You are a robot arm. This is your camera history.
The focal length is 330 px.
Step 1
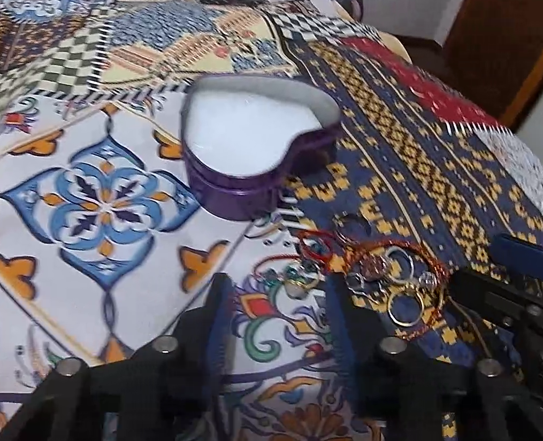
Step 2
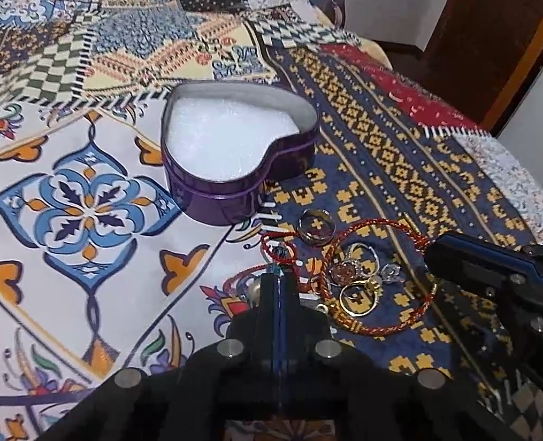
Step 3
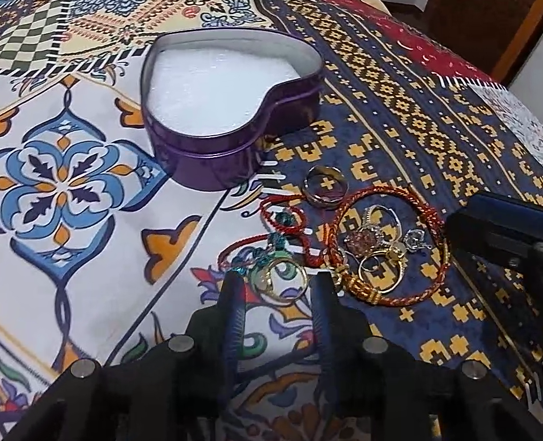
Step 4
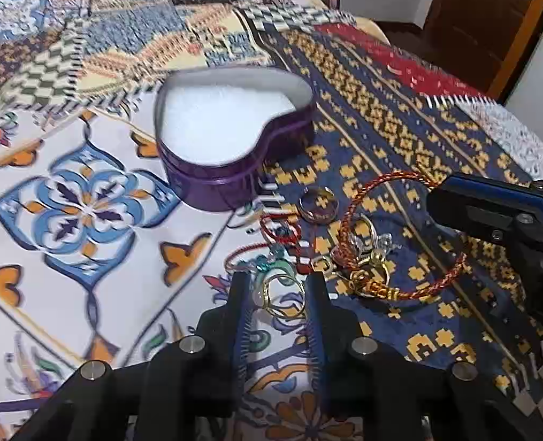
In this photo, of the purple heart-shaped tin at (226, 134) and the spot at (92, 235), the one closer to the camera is the spot at (92, 235).
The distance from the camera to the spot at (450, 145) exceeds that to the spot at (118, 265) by 2.8 inches.
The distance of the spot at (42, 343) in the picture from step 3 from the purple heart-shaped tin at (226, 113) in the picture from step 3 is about 4.8 inches.
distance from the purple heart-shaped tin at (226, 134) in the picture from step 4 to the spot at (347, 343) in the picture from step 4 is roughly 5.3 inches
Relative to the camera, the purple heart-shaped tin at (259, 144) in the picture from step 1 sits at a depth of 7.1 inches.
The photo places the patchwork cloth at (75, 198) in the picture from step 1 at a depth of 6.2 inches.
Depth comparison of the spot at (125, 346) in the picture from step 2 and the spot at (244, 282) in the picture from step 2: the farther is the spot at (244, 282) in the picture from step 2.
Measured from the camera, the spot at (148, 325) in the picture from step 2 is 4.8 inches away.
